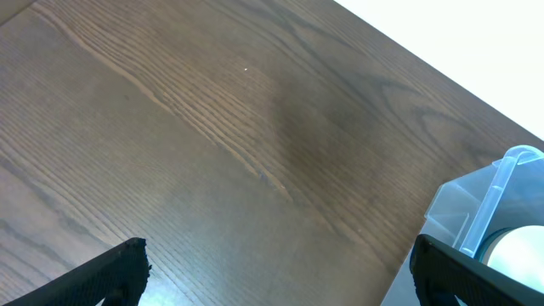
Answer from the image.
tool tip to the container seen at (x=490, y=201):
0.30 m
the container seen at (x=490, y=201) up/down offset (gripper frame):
0.10 m down
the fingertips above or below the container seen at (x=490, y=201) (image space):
below
